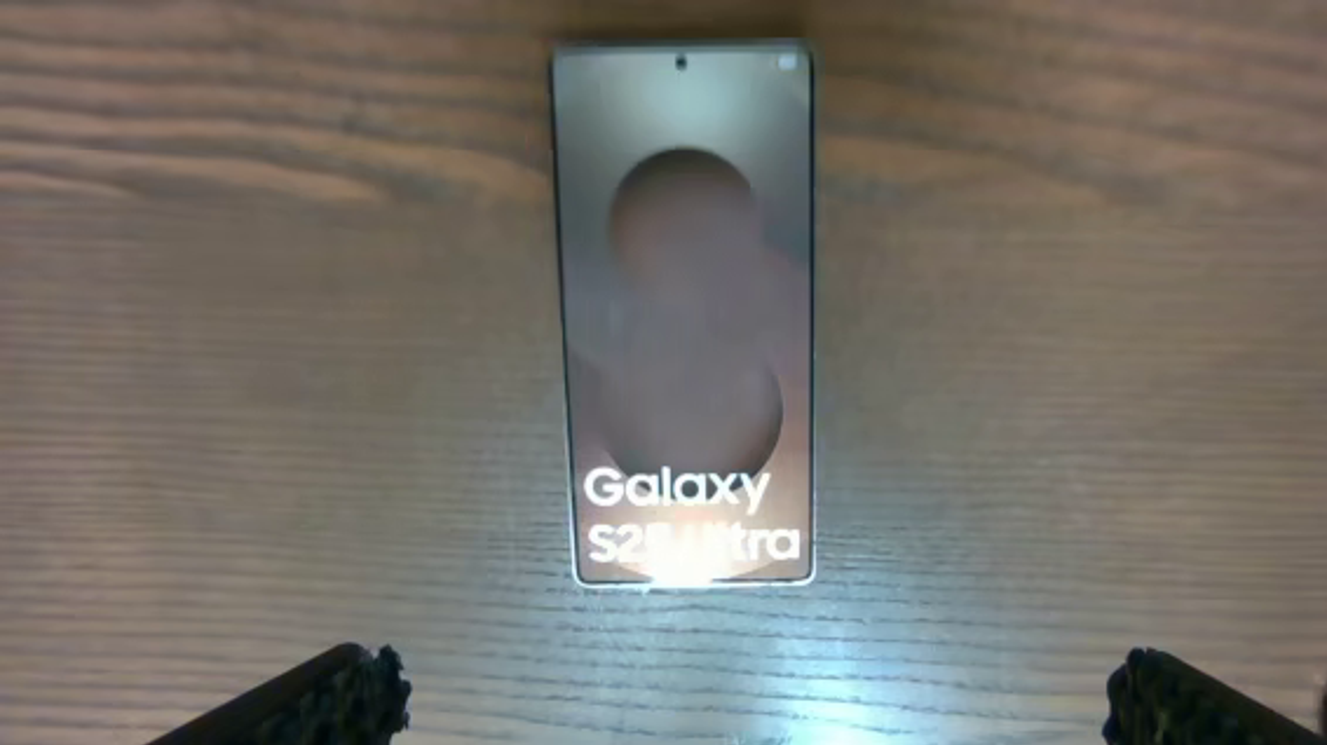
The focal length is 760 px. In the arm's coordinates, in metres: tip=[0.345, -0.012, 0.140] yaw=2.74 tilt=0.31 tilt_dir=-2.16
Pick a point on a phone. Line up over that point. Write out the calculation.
Phone: pixel (681, 115)
Spot straight below the gripper: (726, 460)
Error right in the picture ≈ -0.013 m
Error up in the picture ≈ 0.101 m
Picture right, in the arm's axes = (cos(yaw), sin(yaw)) = (cos(2.74), sin(2.74)) = (-0.920, 0.391)
Picture up, in the arm's axes = (-sin(yaw), cos(yaw)) = (-0.391, -0.920)
Move = error right · picture right + error up · picture up = -0.013 · (-0.920, 0.391) + 0.101 · (-0.391, -0.920) = (-0.028, -0.098) m
Target = tip + move = (0.345, -0.012) + (-0.028, -0.098) = (0.317, -0.110) m
Length of the move = √((-0.028)² + (-0.098)²) = 0.102 m
Lined up to begin with (within 0.02 m)? 0.102 ≥ 0.02, so no
